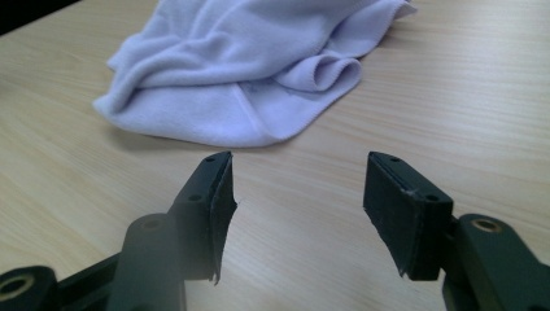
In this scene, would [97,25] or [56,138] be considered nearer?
[56,138]

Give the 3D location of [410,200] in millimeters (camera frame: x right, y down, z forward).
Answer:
(33, 11, 69)

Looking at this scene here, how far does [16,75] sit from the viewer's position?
373 millimetres

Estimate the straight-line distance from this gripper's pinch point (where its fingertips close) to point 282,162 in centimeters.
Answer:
8.4

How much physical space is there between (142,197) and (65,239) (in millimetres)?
51

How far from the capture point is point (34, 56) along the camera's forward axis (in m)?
0.41

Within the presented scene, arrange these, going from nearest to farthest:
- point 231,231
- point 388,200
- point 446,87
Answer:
point 388,200, point 231,231, point 446,87

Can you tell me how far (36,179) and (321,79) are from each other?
0.24 metres

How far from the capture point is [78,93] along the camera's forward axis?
1.017 feet

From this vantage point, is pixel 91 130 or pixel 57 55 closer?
pixel 91 130

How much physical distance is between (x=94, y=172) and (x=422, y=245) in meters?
0.23

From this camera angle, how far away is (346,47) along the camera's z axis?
26.4cm

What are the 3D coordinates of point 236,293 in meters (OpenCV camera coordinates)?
(-0.019, 0.069, 0.140)

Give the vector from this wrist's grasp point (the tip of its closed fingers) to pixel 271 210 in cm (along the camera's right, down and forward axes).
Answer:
(-1.0, 2.7, 5.7)

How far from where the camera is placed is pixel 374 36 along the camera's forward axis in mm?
262

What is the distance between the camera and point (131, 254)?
0.191 feet

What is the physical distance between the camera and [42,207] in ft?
0.66

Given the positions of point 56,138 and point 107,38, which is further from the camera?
point 107,38

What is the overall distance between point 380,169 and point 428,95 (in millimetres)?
169

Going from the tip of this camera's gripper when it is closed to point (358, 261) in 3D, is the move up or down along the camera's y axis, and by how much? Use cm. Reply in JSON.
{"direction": "down", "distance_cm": 4.7}

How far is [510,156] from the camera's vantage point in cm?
17.0

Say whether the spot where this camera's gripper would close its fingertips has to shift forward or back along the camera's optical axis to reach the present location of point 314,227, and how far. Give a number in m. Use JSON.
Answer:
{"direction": "forward", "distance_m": 0.045}

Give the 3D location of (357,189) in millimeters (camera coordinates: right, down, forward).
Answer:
(50, 21, 170)

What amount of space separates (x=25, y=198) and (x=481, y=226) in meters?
0.28

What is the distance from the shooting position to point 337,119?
0.22m

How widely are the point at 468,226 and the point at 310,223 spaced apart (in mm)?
103

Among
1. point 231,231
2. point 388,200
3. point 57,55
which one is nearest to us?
point 388,200
